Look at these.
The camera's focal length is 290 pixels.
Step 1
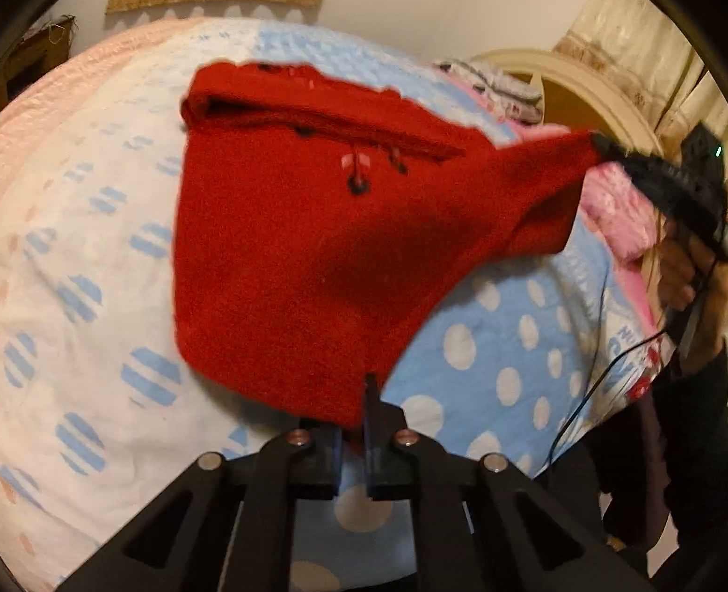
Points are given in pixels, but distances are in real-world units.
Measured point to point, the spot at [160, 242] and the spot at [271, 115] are 148 mm apart.
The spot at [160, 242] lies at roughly 123 mm from the camera.
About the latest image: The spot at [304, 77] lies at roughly 303 mm from the camera.
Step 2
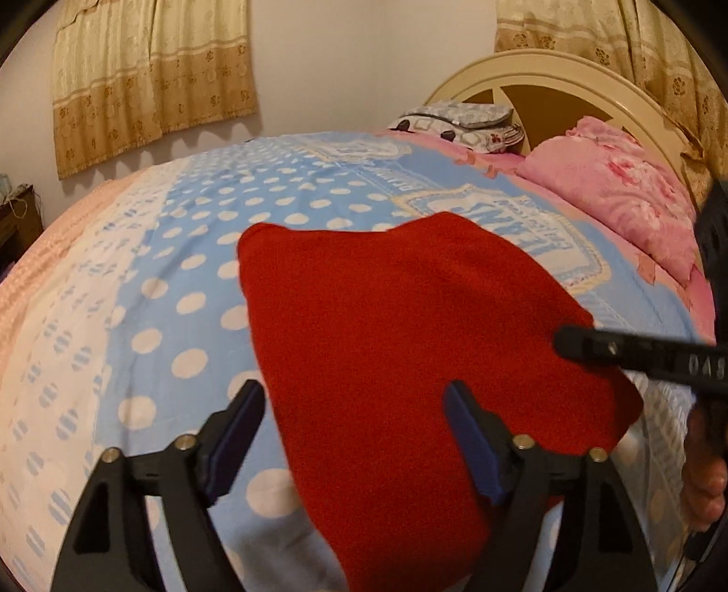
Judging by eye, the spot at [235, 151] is 862 mm from the camera.
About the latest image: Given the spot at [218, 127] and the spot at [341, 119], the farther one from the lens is the spot at [341, 119].
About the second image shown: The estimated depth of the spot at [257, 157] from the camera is 724 mm.
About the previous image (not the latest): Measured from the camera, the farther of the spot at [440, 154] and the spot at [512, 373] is the spot at [440, 154].
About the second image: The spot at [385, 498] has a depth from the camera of 85 mm.
